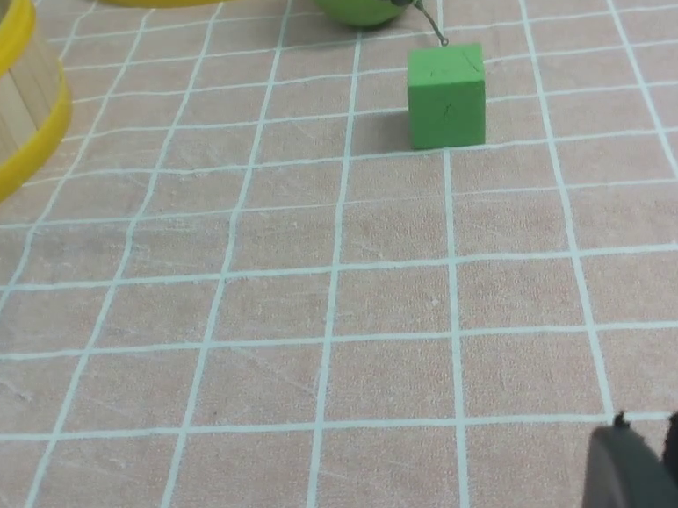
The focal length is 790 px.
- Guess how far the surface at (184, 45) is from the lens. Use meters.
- 0.494 m
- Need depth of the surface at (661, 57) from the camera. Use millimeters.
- 403 mm
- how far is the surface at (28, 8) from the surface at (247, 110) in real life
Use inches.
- 4.8 in
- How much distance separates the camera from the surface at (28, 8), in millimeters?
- 416 mm
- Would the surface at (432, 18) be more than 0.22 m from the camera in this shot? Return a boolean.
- True
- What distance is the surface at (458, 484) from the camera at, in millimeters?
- 243 mm
